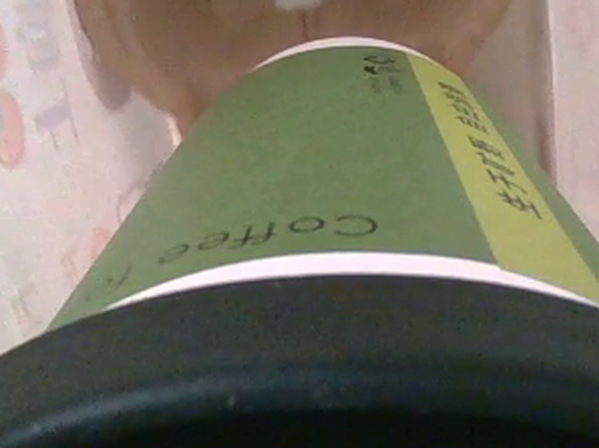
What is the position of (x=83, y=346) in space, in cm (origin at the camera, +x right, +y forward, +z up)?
(-1.6, 6.0, -0.9)

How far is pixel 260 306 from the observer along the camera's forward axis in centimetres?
5.8

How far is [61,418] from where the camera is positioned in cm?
5.5

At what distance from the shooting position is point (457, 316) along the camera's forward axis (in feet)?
0.19

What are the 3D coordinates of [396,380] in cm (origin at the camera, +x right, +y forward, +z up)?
(0.7, 5.3, -1.1)

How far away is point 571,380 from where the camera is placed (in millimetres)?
54

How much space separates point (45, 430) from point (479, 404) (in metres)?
0.03

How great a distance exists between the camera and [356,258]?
0.07 meters

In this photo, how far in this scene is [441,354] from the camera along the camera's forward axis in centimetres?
5.3

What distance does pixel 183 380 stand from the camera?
2.14 inches

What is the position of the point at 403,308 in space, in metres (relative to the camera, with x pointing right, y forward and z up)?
(0.008, 0.057, -0.006)

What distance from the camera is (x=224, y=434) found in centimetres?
6.1

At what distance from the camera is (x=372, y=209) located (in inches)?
2.99
